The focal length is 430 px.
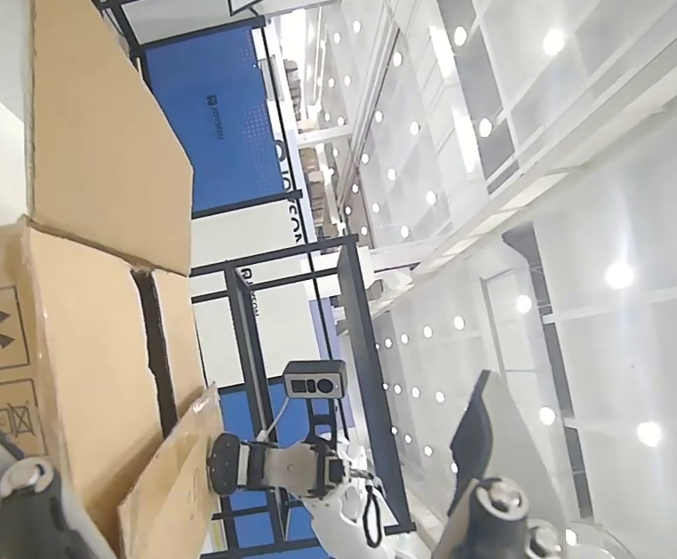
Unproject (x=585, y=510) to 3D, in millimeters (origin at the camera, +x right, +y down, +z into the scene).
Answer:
(2841, 2598, 4792)

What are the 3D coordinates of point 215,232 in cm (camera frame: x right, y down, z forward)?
(-95.0, -37.1, 331.2)

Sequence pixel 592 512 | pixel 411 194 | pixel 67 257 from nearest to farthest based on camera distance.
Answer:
pixel 67 257, pixel 592 512, pixel 411 194

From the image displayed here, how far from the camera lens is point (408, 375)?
6783 mm

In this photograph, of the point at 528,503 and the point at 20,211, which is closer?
the point at 528,503

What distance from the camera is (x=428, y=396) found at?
21.288 ft

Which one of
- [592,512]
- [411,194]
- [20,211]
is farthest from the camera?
[411,194]

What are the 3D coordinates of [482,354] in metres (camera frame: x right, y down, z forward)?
(1.887, 0.984, 5.808)

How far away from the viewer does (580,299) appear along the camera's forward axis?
15.768 ft

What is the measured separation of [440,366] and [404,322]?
0.888 meters

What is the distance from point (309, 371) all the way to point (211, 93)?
11.591ft

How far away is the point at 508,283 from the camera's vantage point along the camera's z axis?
5579mm

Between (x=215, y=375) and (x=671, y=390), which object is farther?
(x=671, y=390)

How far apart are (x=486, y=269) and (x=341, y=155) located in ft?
8.524

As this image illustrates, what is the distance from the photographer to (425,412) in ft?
21.296

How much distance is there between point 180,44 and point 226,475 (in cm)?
390.5

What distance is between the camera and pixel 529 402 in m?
5.271

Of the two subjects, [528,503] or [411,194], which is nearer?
[528,503]

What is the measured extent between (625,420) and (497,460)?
5.358 meters

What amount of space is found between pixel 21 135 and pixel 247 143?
3.155m

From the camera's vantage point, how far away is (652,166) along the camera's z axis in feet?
14.390

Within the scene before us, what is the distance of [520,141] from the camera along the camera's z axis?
501.2cm

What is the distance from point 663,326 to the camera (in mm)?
4142
